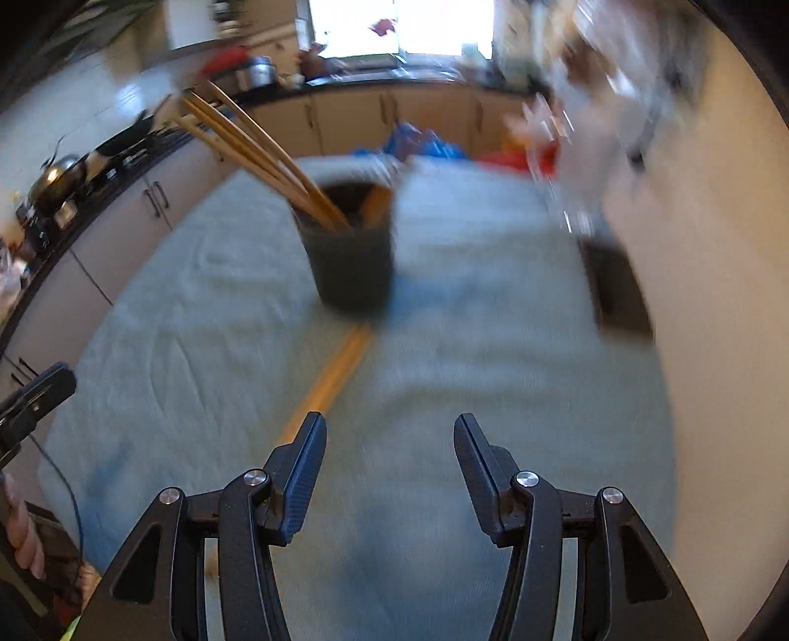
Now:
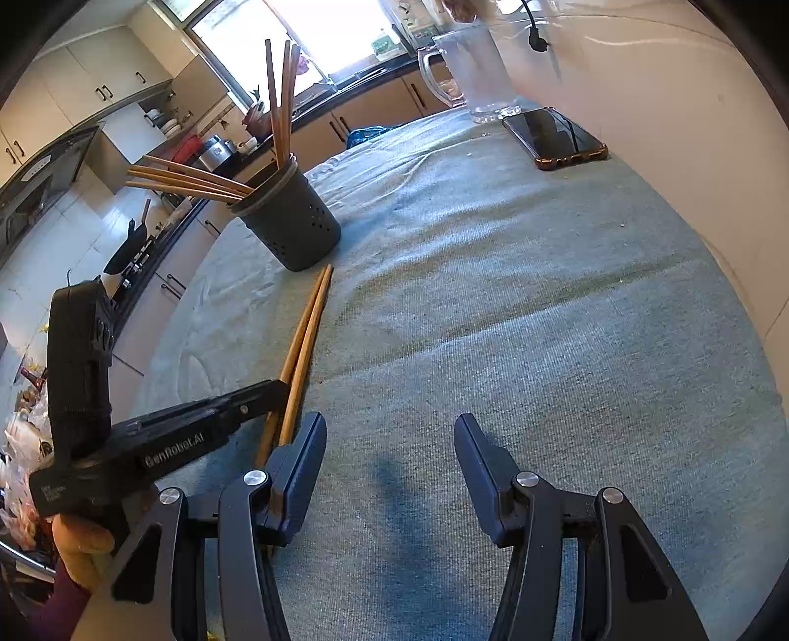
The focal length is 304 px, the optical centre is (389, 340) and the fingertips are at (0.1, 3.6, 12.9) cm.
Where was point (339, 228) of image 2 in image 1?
[392, 276]
